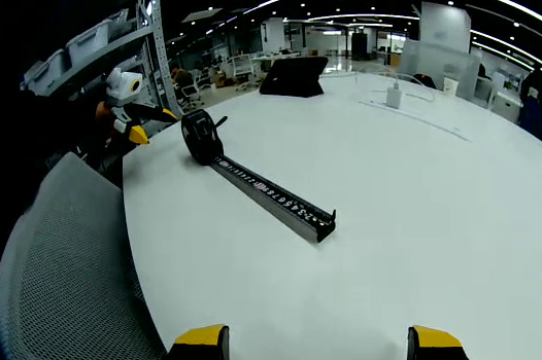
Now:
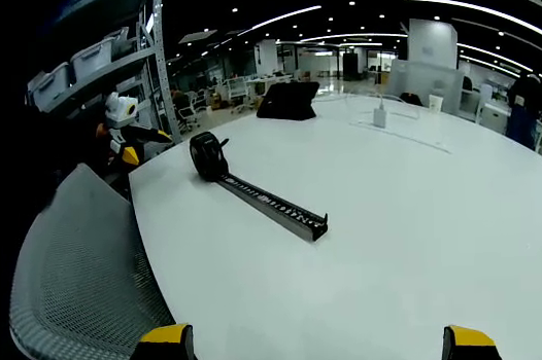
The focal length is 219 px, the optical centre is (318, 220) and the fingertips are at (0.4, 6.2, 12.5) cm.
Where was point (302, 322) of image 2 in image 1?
[300, 336]
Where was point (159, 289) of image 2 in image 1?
[143, 296]
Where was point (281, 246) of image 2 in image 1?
[282, 247]
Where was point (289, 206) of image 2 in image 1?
[289, 197]
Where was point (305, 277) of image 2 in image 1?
[306, 288]
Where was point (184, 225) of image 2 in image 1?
[172, 218]
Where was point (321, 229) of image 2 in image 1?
[328, 228]
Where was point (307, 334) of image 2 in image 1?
[305, 350]
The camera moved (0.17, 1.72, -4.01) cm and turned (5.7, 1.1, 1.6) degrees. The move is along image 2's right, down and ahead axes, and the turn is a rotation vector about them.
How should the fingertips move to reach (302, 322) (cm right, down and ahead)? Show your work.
Same point in image 1: (300, 336)
Lens distortion: too large to triangulate
Depth ≈ 16.9 cm
Right of the camera ≈ -1.4 cm
Down from the camera ≈ 8.5 cm
Offset = (right, down, depth) - fingertips = (-1.4, 8.5, 16.9) - (0.4, 6.2, 12.5) = (-1.8, 2.3, 4.4) cm
If I closed now, would that point be between the fingertips? no
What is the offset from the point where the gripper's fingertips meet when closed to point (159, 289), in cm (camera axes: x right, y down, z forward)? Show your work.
Same point in image 1: (143, 296)
Lens distortion: too large to triangulate
Depth ≈ 19.2 cm
Right of the camera ≈ -18.2 cm
Down from the camera ≈ 7.9 cm
Offset = (right, down, depth) - fingertips = (-18.2, 7.9, 19.2) - (0.4, 6.2, 12.5) = (-18.6, 1.7, 6.7) cm
If I closed now, would that point be between the fingertips? no
